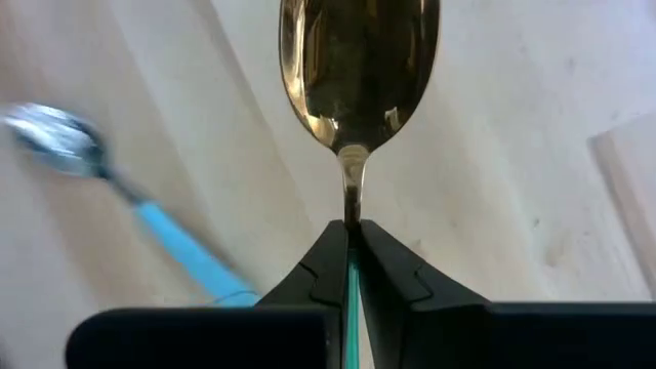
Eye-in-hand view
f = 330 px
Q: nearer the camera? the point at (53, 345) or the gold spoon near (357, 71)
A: Comparing the point at (53, 345) and the gold spoon near (357, 71), the smaller distance from the camera belongs to the gold spoon near (357, 71).
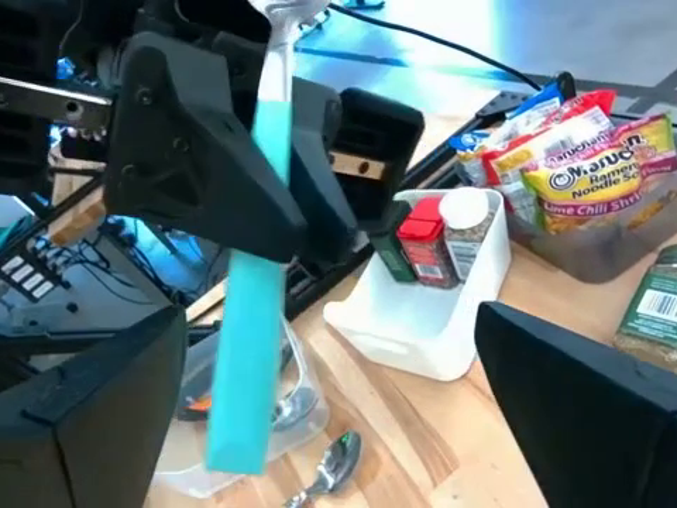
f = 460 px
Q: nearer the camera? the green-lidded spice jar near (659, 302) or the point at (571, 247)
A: Comparing the green-lidded spice jar near (659, 302) and the point at (571, 247), the smaller distance from the camera belongs to the green-lidded spice jar near (659, 302).
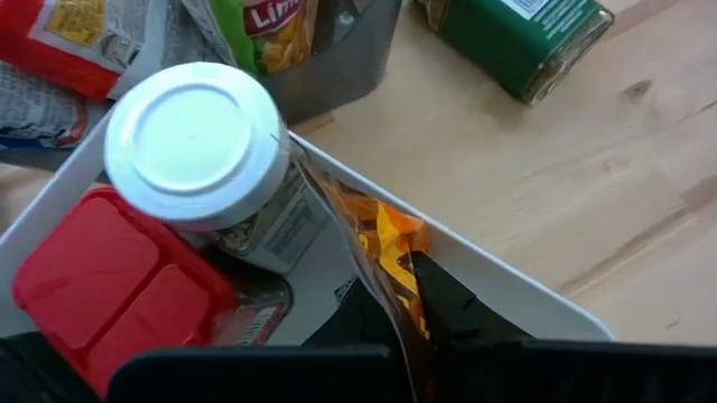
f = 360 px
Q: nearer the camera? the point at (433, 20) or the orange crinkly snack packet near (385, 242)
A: Comparing the point at (433, 20) and the orange crinkly snack packet near (385, 242), the smaller distance from the camera belongs to the orange crinkly snack packet near (385, 242).
